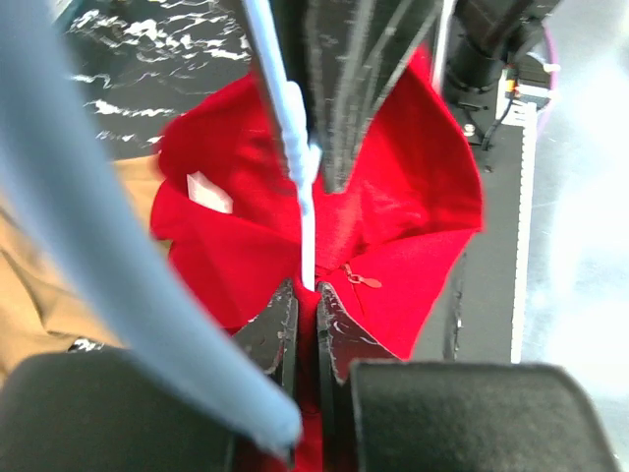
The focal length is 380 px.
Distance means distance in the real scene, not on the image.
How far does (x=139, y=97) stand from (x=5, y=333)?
0.997ft

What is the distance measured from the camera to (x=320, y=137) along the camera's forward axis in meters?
0.129

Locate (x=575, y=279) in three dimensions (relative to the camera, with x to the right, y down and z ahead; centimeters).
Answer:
(29.0, 4.5, 42.3)

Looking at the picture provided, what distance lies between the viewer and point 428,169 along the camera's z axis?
0.703ft

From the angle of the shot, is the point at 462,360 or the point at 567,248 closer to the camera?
the point at 462,360

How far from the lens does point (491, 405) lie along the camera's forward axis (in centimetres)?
3.1

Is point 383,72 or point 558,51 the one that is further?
point 558,51

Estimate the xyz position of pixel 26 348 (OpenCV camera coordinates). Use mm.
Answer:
(-288, 108, 377)

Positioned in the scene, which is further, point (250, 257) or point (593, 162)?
point (593, 162)

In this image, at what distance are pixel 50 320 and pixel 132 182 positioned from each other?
16.8 cm

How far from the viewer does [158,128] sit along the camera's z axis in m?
0.470

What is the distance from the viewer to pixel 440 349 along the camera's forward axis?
0.402 meters

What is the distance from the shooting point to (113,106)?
47.8 centimetres

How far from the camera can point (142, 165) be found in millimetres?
448

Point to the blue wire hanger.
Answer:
(129, 256)

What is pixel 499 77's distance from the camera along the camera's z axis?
0.455 meters

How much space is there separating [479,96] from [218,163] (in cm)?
38.7

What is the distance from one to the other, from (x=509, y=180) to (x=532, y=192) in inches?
1.19
